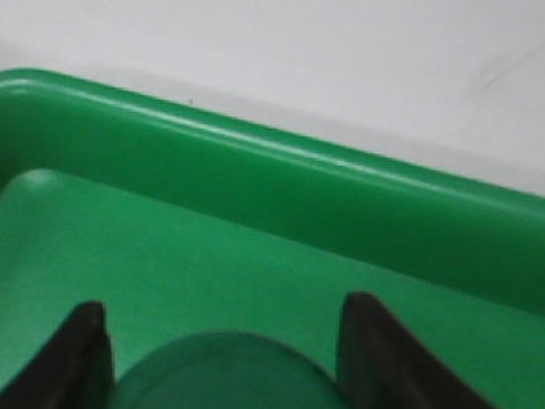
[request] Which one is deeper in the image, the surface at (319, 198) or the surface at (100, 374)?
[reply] surface at (319, 198)
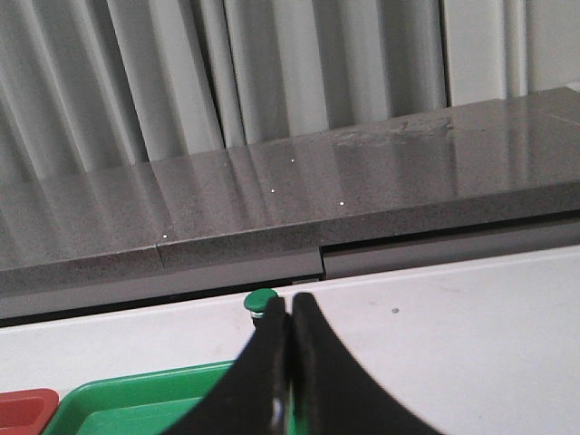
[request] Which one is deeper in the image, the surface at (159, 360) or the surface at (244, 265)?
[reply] surface at (244, 265)
